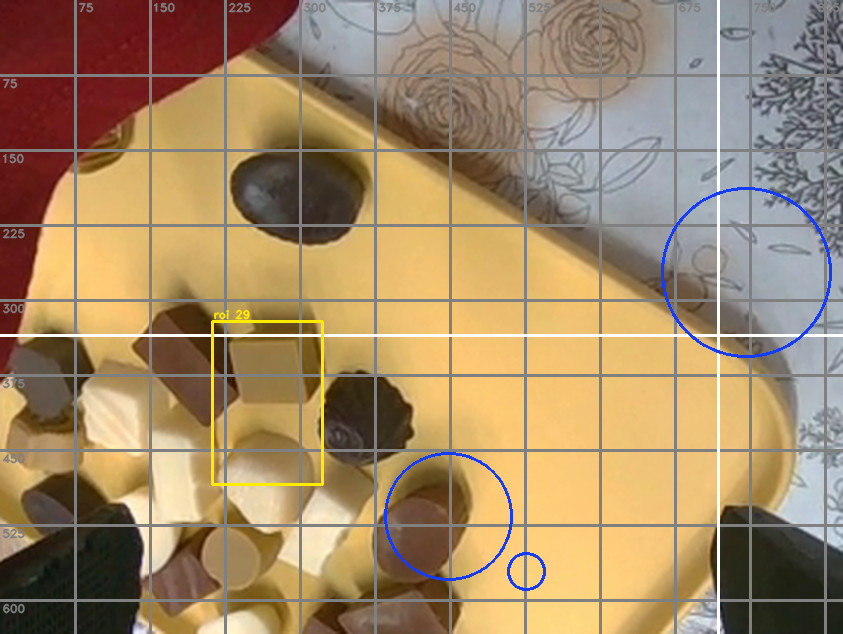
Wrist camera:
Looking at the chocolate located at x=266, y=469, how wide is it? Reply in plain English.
Approximately 1.2 inches.
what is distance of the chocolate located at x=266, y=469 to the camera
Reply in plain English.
That's 12.8 inches.
